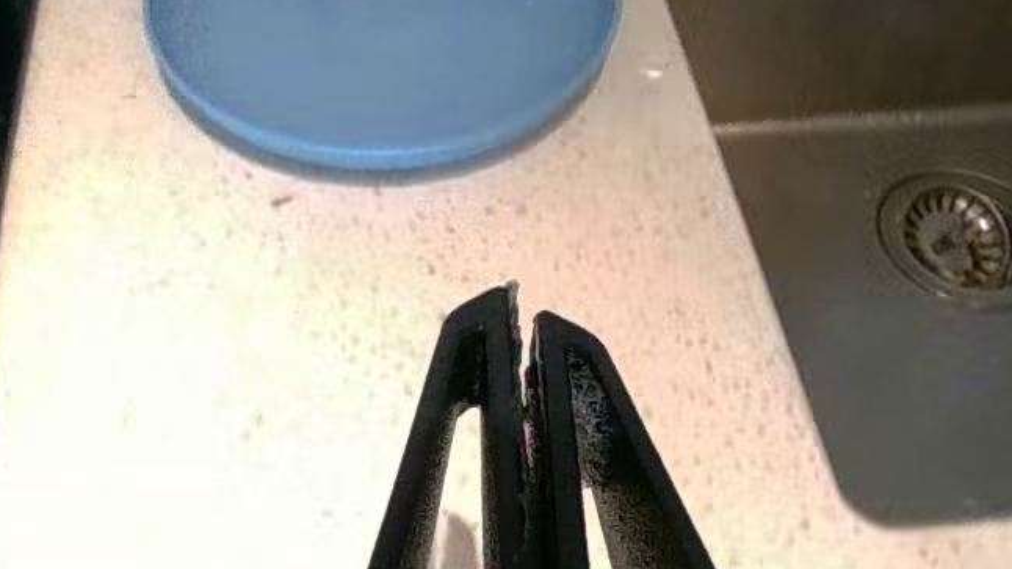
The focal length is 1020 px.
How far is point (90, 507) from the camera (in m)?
0.333
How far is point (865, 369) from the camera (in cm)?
63.2
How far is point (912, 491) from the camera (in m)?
0.588
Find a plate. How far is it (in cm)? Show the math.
Pixel: (379, 8)
Edge pixels: (144, 12), (619, 12)
Span in pixels = 619 - 144 = 475 px
Actual span: about 20.5 cm
Distance = focal length * actual span / span in pixels = 1020 * 20.5 / 475 = 44.0 cm
